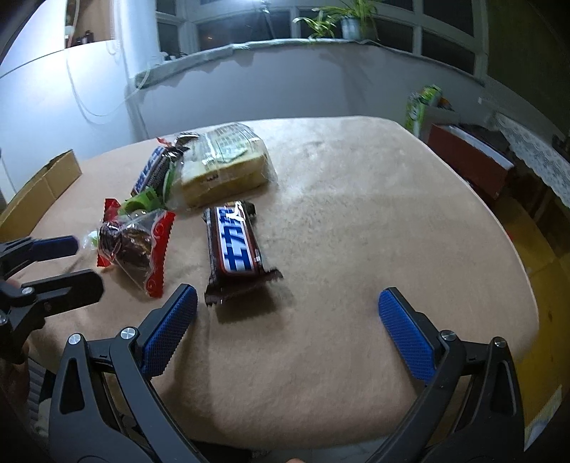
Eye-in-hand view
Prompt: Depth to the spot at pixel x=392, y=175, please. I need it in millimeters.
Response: 205 mm

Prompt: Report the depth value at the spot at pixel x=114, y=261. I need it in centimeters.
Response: 10.9 cm

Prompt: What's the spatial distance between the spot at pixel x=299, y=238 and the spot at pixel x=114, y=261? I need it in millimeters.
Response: 128 mm

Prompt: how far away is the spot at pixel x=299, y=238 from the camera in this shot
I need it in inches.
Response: 5.9 in

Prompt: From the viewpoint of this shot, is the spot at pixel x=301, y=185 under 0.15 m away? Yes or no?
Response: no

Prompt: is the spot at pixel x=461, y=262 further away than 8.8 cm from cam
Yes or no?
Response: yes

